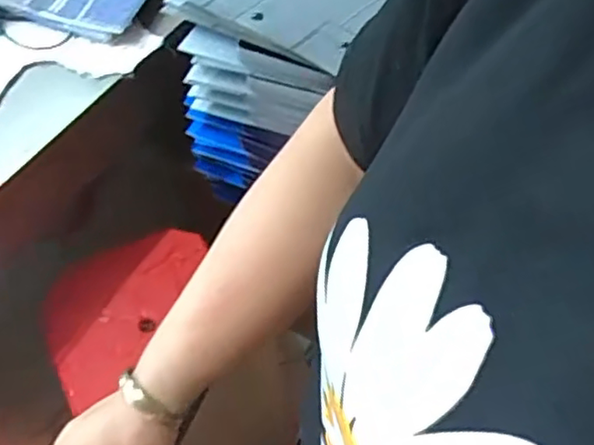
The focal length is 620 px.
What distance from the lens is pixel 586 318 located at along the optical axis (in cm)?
16.3

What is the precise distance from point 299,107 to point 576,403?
0.606 meters

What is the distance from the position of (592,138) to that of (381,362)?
0.093m

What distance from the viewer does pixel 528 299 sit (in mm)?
176

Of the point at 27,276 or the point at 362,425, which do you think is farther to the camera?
the point at 27,276

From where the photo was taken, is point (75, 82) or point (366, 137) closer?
point (366, 137)

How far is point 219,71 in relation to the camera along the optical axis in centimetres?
74.4

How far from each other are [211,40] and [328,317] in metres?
0.569

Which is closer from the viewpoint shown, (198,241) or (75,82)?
(75,82)

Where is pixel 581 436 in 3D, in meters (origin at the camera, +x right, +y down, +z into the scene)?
(0.070, 0.053, 0.157)

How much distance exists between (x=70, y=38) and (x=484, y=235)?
76.3 centimetres

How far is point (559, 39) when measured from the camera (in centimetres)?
18.4

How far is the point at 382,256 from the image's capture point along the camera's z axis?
8.48 inches

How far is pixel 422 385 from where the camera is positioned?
0.646 ft

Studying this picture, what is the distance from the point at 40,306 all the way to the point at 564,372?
84.6 cm

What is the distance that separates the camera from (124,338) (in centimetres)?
88.4

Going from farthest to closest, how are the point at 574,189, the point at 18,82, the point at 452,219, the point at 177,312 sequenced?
the point at 18,82 > the point at 177,312 > the point at 452,219 > the point at 574,189

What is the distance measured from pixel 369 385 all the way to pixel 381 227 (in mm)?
54

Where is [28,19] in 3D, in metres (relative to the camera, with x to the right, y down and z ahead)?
(-0.364, -0.274, 0.822)

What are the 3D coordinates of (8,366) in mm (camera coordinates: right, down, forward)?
(-435, 217, 900)

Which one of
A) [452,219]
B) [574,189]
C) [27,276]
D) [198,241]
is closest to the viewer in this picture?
[574,189]

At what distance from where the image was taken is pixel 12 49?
854 millimetres

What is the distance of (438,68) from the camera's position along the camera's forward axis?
0.227 meters
